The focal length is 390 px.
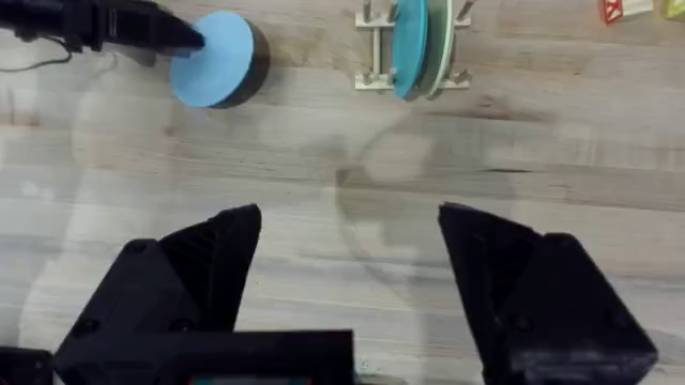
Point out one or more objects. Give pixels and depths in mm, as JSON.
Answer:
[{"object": "rack", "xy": [377, 49], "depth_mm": 439}, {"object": "teal plate", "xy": [409, 43], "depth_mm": 371}]

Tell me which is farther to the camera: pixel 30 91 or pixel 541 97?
pixel 30 91

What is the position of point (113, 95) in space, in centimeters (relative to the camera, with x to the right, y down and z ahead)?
(-28.3, -11.1, 47.3)

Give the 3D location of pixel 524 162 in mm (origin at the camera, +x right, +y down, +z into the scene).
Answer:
(205, -29, 451)

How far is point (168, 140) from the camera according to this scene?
47.4 cm

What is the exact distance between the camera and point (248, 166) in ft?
1.54

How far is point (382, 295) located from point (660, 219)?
13.05 inches

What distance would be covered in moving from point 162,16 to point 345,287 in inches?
13.92

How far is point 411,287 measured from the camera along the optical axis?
18.58 inches

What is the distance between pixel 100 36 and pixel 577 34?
495 millimetres

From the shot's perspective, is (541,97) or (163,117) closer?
(541,97)

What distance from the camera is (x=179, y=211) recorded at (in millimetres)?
481

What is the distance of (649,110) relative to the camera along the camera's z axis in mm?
437

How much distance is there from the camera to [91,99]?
47.5 centimetres

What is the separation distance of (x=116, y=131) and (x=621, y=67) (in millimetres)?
592

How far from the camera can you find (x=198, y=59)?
0.44 meters

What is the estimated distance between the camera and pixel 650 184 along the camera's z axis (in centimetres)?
44.4
